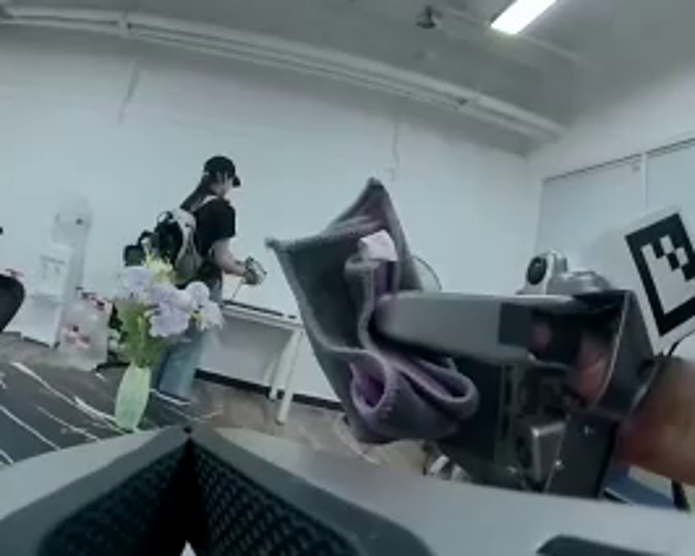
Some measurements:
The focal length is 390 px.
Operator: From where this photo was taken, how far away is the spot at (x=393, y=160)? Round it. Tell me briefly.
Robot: 3.5 m or so.
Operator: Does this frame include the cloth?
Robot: yes
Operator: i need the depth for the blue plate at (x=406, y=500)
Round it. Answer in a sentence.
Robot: I don't see the blue plate anywhere in the frame.
